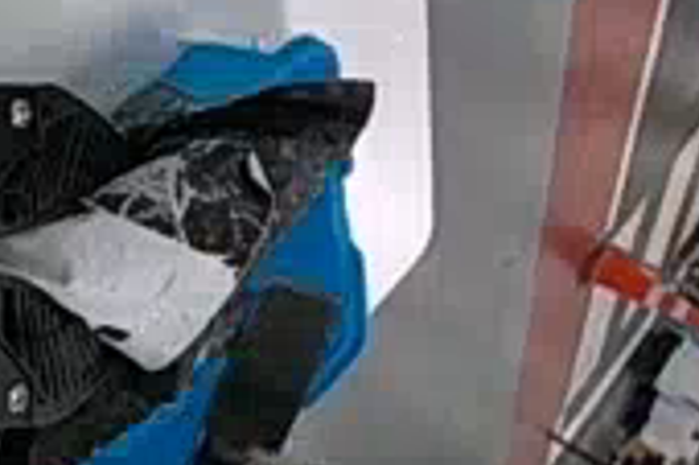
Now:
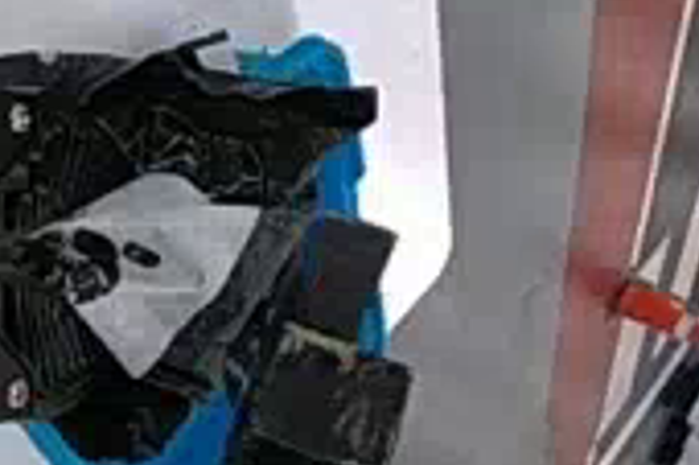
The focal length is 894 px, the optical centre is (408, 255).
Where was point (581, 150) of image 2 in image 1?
[560, 118]
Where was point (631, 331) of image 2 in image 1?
[602, 298]
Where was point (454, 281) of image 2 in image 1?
[437, 248]
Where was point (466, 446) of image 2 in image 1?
[438, 410]
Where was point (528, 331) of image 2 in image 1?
[502, 297]
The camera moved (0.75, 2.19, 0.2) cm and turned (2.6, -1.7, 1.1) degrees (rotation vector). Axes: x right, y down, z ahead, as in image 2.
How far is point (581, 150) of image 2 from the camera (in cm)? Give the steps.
Match in image 1: (560, 118)
Lens distortion: small
Without the rotation = (560, 118) rotated by (-2.6, 1.7, -1.1) degrees = (584, 155)
Disparity in y = 155 - 150 = 5 px, too small to triangulate
Depth by eye ~ 352.3 cm
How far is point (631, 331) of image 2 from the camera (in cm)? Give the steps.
Match in image 1: (602, 298)
Lens distortion: small
Without the rotation = (602, 298) rotated by (-2.6, 1.7, -1.1) degrees = (632, 335)
Disparity in y = 335 - 331 = 4 px, too small to triangulate
Depth by eye ~ 582.5 cm
